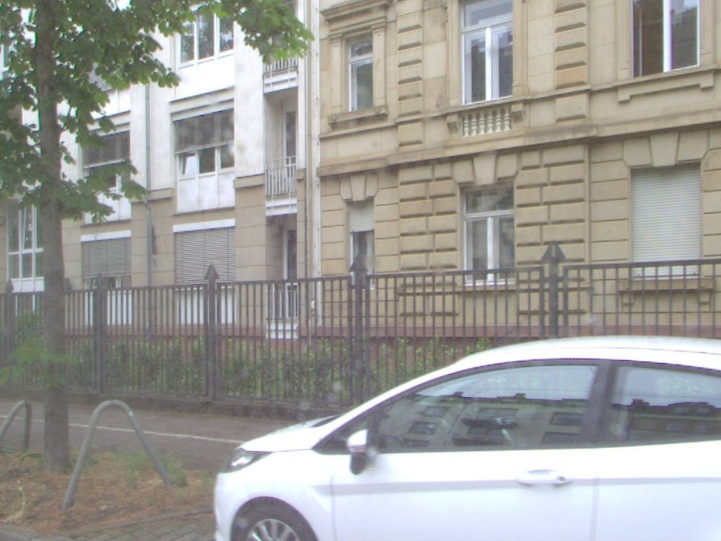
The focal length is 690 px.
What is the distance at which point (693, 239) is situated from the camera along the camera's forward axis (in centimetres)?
1296

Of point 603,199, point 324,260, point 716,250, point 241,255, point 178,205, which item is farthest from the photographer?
point 178,205

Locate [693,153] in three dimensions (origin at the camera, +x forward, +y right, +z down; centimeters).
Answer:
(1289, 593, -199)

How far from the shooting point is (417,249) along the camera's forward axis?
1504 centimetres

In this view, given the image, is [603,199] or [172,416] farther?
[603,199]

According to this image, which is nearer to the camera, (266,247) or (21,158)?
(21,158)

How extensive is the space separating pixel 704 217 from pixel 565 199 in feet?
7.85

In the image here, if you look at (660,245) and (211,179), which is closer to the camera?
(660,245)

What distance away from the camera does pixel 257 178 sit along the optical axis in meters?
17.3

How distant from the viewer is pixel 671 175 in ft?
43.4

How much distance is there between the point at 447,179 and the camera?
48.8 ft

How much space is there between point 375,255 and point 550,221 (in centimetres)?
419

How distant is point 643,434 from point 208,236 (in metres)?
15.5

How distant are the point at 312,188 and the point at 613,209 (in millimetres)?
6782

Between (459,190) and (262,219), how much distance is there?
5191mm

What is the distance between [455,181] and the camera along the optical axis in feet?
48.5

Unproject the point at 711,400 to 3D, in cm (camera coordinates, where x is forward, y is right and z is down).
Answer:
(405, 202, 73)

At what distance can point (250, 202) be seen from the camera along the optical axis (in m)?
17.4

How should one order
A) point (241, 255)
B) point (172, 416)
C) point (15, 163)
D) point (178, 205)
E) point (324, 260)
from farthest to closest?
point (178, 205)
point (241, 255)
point (324, 260)
point (172, 416)
point (15, 163)

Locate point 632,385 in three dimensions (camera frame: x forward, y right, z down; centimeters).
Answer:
(317, 123, 51)

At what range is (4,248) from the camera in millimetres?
22927

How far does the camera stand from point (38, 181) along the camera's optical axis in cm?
596

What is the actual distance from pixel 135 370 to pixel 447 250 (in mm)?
6868
